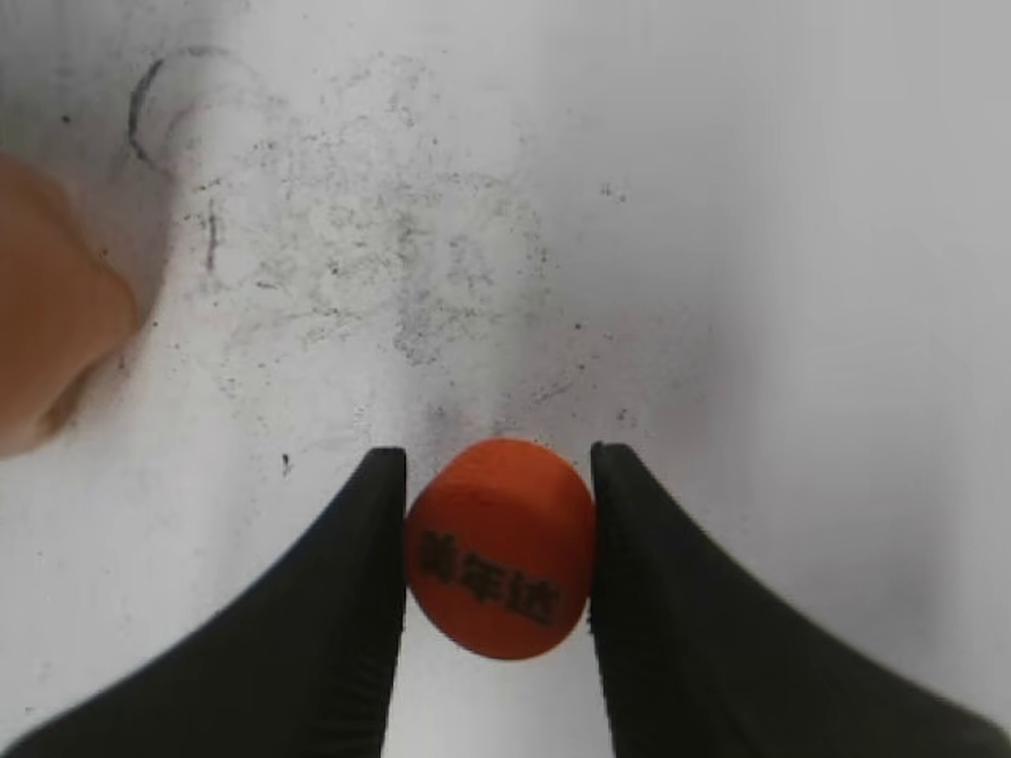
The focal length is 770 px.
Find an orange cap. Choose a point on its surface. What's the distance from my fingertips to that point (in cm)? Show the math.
Where the fingertips would meet: at (502, 512), depth ≈ 12.1 cm
Orange cap: at (501, 547), depth ≈ 10.4 cm
Ahead = object depth - fingertip depth = 10.4 - 12.1 = -1.7 cm
Right of the fingertips ≈ 0.0 cm
Down from the fingertips ≈ 0.1 cm
Distance = √(ahead² + right² + down²) = √((-1.7)² + 0.0² + 0.1²) = 1.7 cm
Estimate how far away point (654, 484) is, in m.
0.104
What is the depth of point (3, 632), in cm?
15.8
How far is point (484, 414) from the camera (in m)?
0.157
